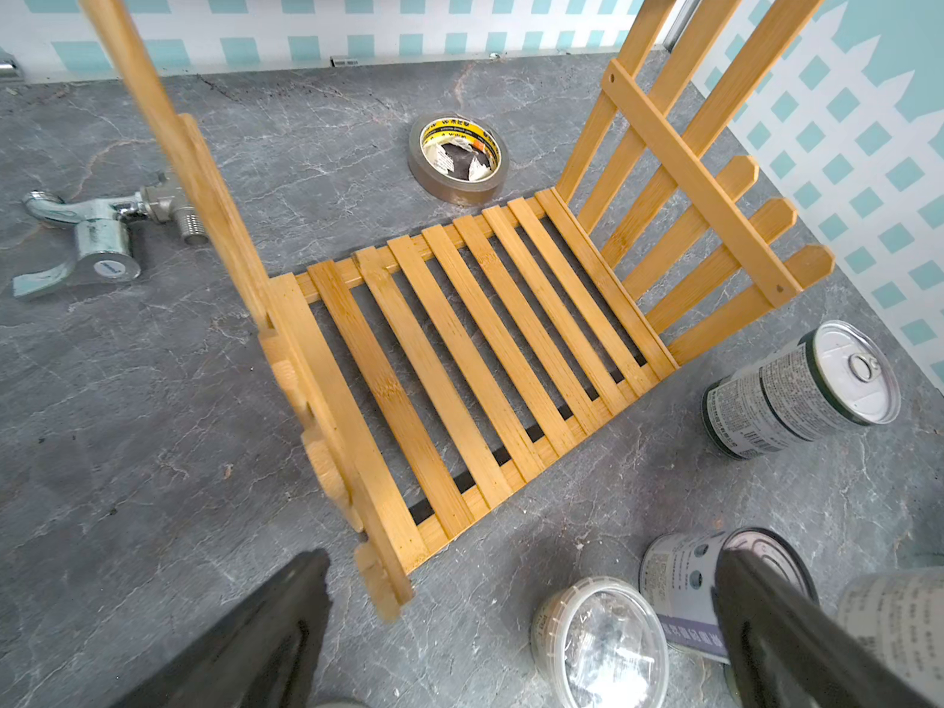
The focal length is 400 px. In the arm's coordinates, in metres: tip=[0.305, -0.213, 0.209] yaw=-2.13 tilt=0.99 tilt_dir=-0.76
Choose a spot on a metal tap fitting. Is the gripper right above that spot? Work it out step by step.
Metal tap fitting: at (91, 237)
Where the gripper would land: (431, 578)
Gap right in the picture: about -0.234 m
Gap up in the picture: about 0.179 m
Picture right, in the arm's axes = (cos(yaw), sin(yaw)) = (cos(-2.13), sin(-2.13)) = (-0.531, -0.848)
Picture up, in the arm's axes = (-sin(yaw), cos(yaw)) = (0.848, -0.531)
Move = gap right * picture right + gap up * picture up = -0.234 * (-0.531, -0.848) + 0.179 * (0.848, -0.531) = (0.276, 0.103) m
Target = tip + move = (0.305, -0.213) + (0.276, 0.103) = (0.581, -0.110) m
Length of the move = sqrt(0.276^2 + 0.103^2) = 0.295 m
Lined up (within 0.02 m)? 0.295 >= 0.02, so no
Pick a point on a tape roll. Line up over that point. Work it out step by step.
Tape roll: at (460, 158)
Where the gripper would land: (431, 578)
Gap right in the picture: about -0.007 m (as if seen from straight overhead; perspective puts the point's pixel right of the landing spot)
Gap up in the picture: about 0.354 m
Picture right, in the arm's axes = (cos(yaw), sin(yaw)) = (cos(-2.13), sin(-2.13)) = (-0.531, -0.848)
Picture up, in the arm's axes = (-sin(yaw), cos(yaw)) = (0.848, -0.531)
Move = gap right * picture right + gap up * picture up = -0.007 * (-0.531, -0.848) + 0.354 * (0.848, -0.531) = (0.304, -0.182) m
Target = tip + move = (0.305, -0.213) + (0.304, -0.182) = (0.609, -0.395) m
Length of the move = sqrt(0.304^2 + (-0.182)^2) = 0.354 m
Lined up to begin with (within 0.02 m)? 0.354 >= 0.02, so no
